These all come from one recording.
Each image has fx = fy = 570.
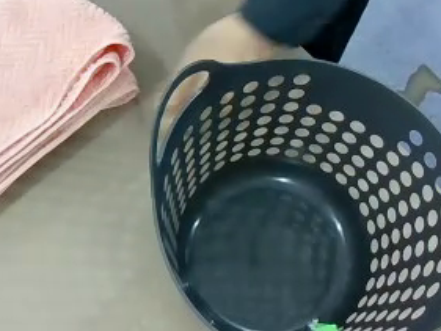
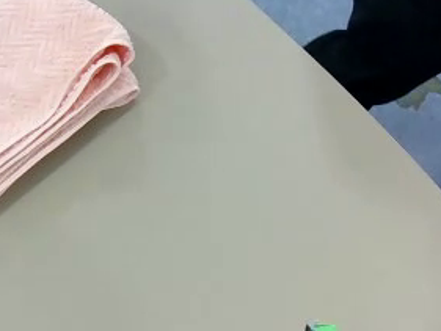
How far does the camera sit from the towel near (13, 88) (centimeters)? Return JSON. {"estimate_cm": 56.8}
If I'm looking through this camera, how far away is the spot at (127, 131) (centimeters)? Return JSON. {"estimate_cm": 62.9}
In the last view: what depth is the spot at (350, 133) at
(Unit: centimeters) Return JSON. {"estimate_cm": 66.1}
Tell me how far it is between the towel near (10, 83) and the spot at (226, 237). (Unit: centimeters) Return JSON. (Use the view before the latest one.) {"estimate_cm": 28.2}
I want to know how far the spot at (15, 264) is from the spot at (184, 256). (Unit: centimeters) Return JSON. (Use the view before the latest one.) {"estimate_cm": 17.9}
